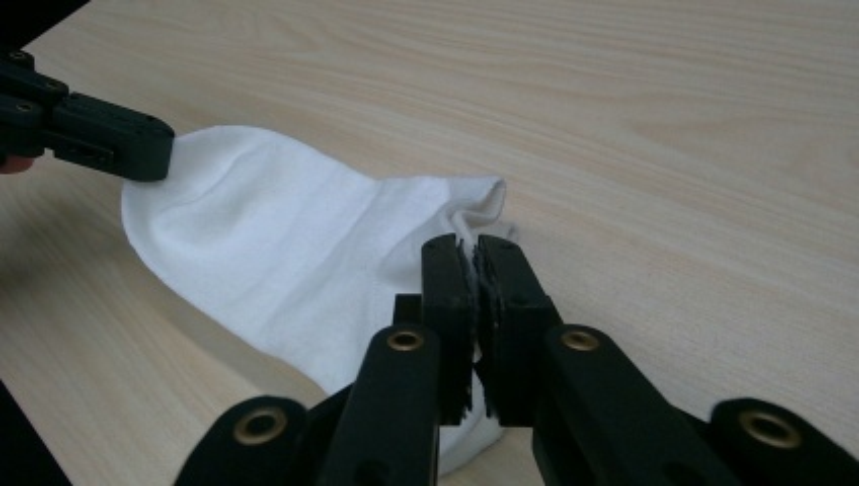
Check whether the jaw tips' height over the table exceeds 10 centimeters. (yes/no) no
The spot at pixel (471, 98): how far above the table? 0.0 centimeters
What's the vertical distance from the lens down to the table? 15.5 centimeters
